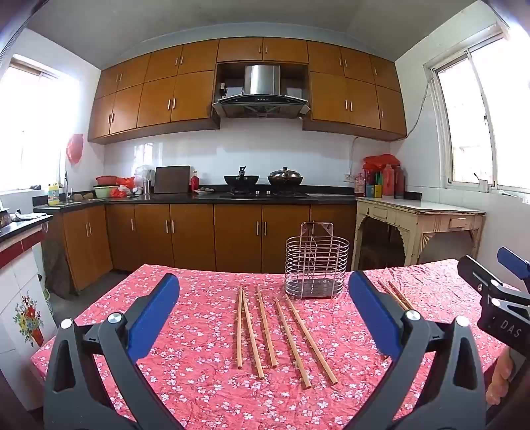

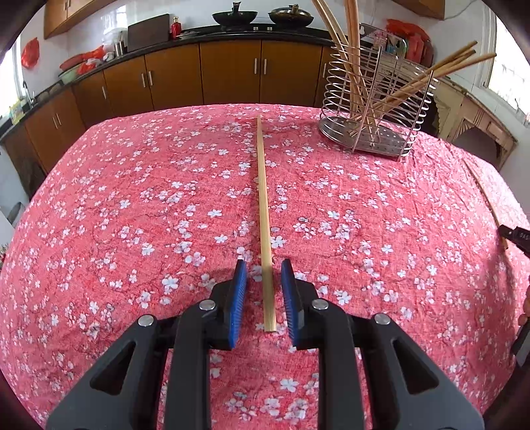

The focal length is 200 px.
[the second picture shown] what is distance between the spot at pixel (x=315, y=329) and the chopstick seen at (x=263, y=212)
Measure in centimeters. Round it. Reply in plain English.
The direct distance between the spot at pixel (x=315, y=329) and the chopstick seen at (x=263, y=212) works out to 10 cm.
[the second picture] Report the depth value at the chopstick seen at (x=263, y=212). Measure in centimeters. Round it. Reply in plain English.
The chopstick seen at (x=263, y=212) has a depth from the camera of 15 cm.
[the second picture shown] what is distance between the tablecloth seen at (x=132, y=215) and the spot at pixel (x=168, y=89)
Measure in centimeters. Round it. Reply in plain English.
The tablecloth seen at (x=132, y=215) and the spot at pixel (x=168, y=89) sit about 132 cm from each other.
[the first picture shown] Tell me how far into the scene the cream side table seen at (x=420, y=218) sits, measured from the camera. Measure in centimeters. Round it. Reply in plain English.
The range from the camera to the cream side table seen at (x=420, y=218) is 76 cm.
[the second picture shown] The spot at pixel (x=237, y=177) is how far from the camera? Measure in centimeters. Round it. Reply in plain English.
The camera depth at the spot at pixel (x=237, y=177) is 18 cm.
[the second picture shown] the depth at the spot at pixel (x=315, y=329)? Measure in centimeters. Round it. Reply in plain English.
The camera sees the spot at pixel (x=315, y=329) at a depth of 6 cm.
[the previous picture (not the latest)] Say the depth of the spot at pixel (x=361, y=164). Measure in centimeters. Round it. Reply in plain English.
The spot at pixel (x=361, y=164) appears at a camera distance of 204 cm.
